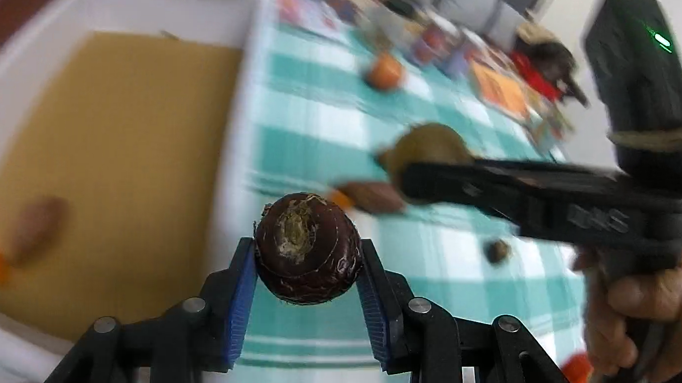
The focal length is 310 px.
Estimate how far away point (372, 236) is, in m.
0.337
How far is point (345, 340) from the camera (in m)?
0.258
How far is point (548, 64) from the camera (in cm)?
111.6
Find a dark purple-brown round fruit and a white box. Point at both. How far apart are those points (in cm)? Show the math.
Dark purple-brown round fruit: pixel (308, 262), depth ≈ 10.2 cm
White box: pixel (254, 49), depth ≈ 30.9 cm
Gap across the image ≈ 17.0 cm
Depth gap = 30.9 - 10.2 = 20.7 cm
Distance = √(gap across the image² + depth gap²) = √(17.0² + 20.7²) = 26.8 cm
